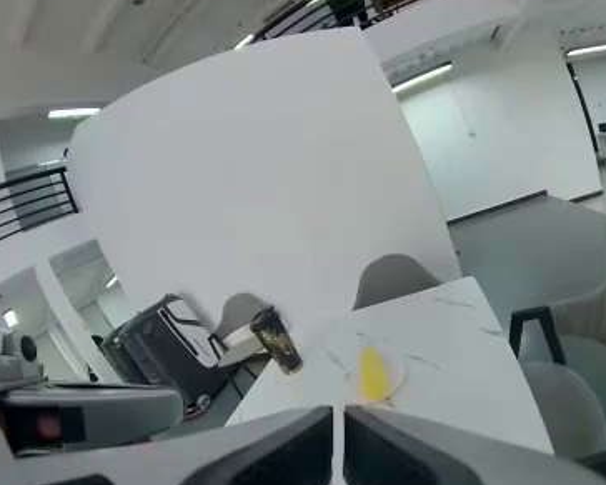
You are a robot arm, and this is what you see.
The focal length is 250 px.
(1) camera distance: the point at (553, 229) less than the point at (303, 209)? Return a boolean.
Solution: False
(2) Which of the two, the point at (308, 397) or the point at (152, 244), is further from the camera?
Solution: The point at (152, 244).
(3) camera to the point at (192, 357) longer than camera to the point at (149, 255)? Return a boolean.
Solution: False
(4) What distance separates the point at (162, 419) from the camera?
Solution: About 0.12 m.
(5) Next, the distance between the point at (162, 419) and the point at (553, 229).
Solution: About 3.43 m.
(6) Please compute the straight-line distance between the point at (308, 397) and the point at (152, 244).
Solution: About 2.66 m.
